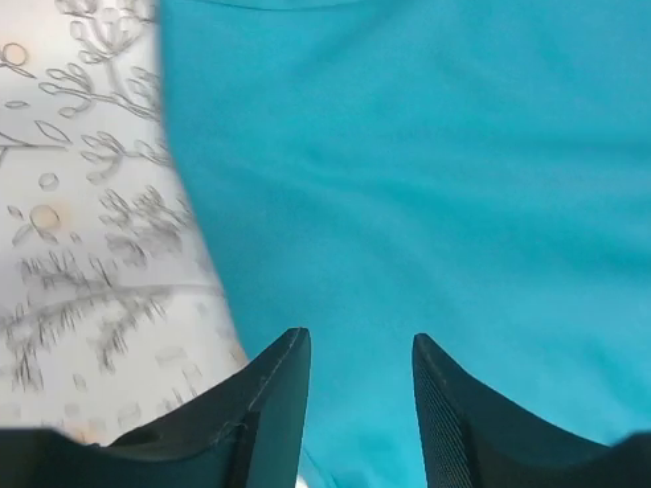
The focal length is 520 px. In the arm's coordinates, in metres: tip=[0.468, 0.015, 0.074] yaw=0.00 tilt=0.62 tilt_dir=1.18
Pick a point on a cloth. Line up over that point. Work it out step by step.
Cloth: at (523, 160)
Going straight down, the gripper lands at: (323, 287)
Offset right in the picture: about 0.076 m
Offset up in the picture: about 0.046 m
Picture right, in the arm's axes = (cos(yaw), sin(yaw)) = (cos(0.00), sin(0.00)) = (1.000, 0.000)
Picture up, in the arm's axes = (-sin(yaw), cos(yaw)) = (0.000, 1.000)
Move = offset right * picture right + offset up * picture up = 0.076 * (1.000, 0.000) + 0.046 * (0.000, 1.000) = (0.076, 0.046) m
New position = tip + move = (0.468, 0.015) + (0.076, 0.046) = (0.544, 0.061) m
Distance to move = sqrt(0.076^2 + 0.046^2) = 0.089 m
Lined up already (within 0.02 m)? 0.089 >= 0.02, so no
